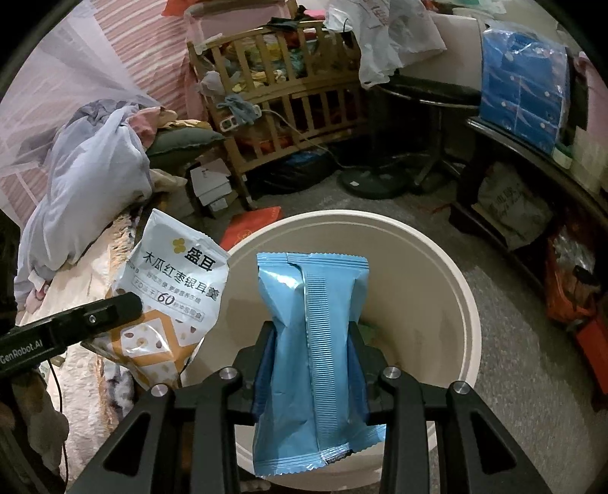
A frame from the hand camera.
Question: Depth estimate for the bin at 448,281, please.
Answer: Approx. 18.5 cm.

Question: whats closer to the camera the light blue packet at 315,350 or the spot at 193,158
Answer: The light blue packet at 315,350.

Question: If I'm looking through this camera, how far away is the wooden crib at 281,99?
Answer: Approx. 79.0 cm.

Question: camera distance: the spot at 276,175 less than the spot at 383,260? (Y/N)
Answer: N.

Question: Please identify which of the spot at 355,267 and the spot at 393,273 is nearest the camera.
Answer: The spot at 355,267.

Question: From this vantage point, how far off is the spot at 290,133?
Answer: Approx. 92.7 cm.

